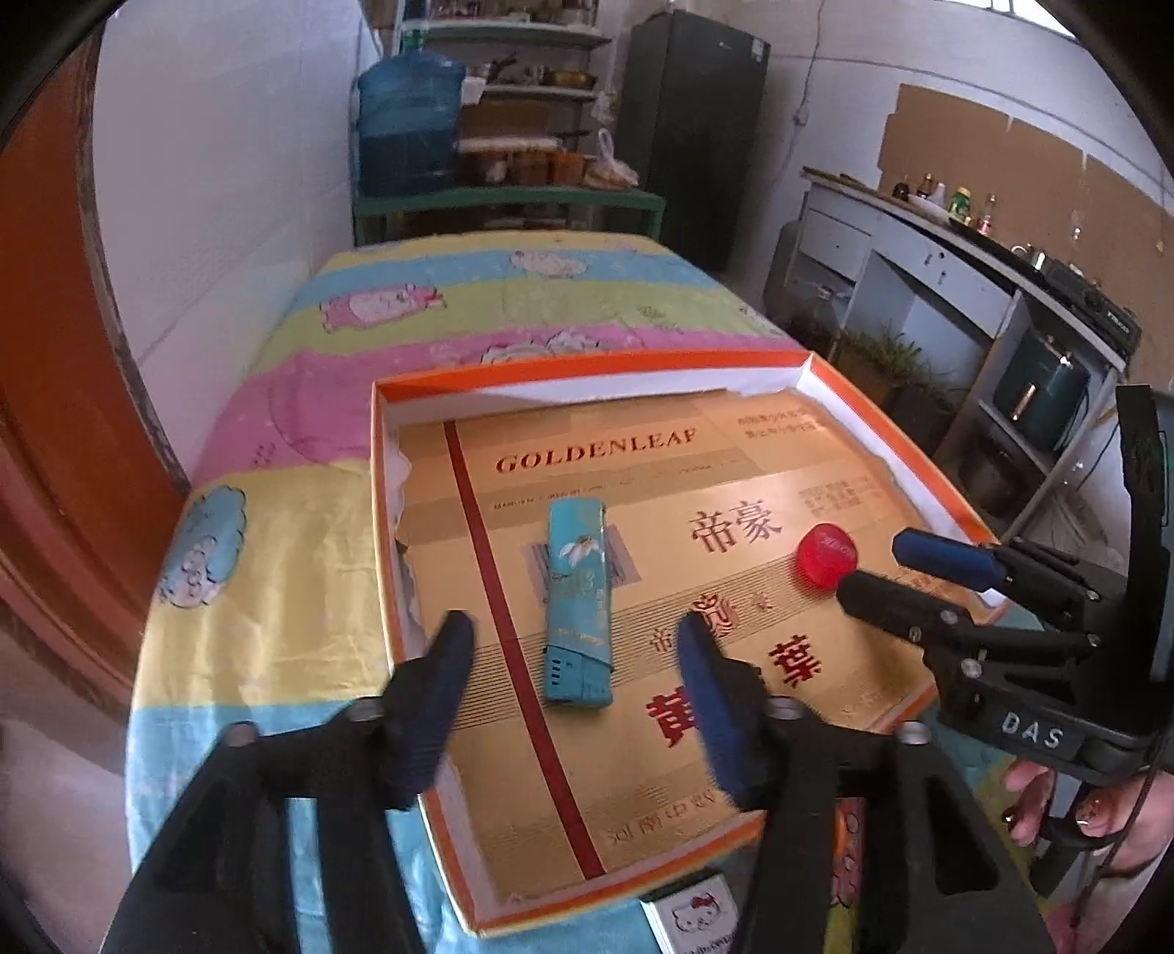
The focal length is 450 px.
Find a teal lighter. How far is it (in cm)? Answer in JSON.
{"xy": [577, 677], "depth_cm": 13.5}
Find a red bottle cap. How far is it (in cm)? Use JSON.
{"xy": [825, 558], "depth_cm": 18.0}
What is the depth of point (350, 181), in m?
0.740
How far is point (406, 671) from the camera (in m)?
0.086
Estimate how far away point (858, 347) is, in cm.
116.7
